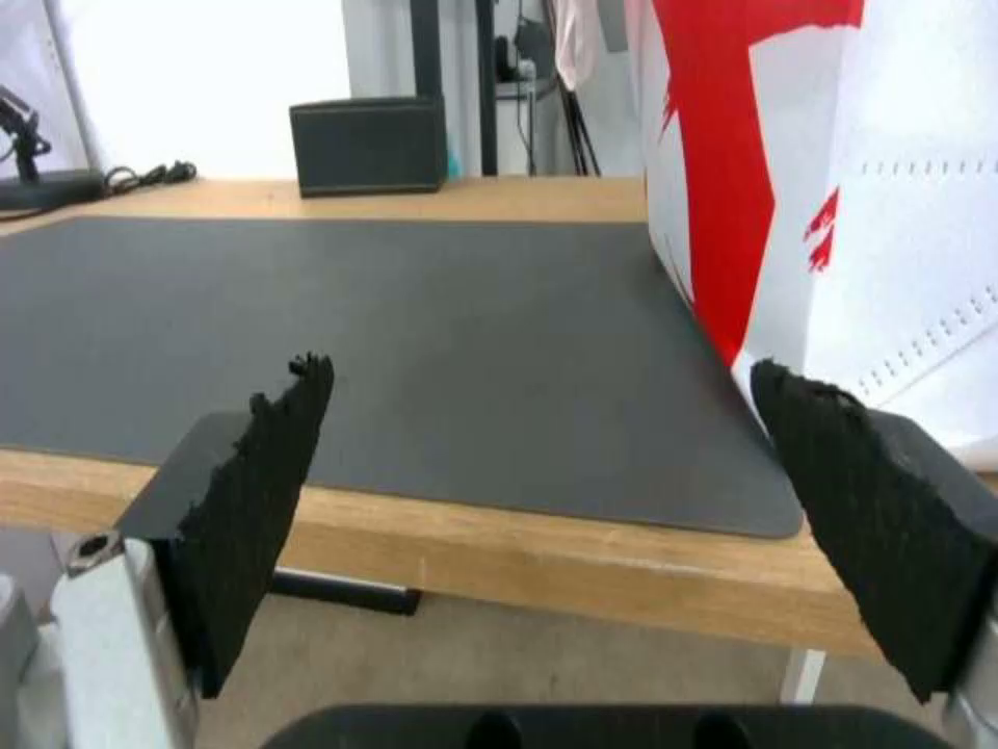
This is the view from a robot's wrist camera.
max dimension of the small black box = 0.210 m.
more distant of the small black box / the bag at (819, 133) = The small black box.
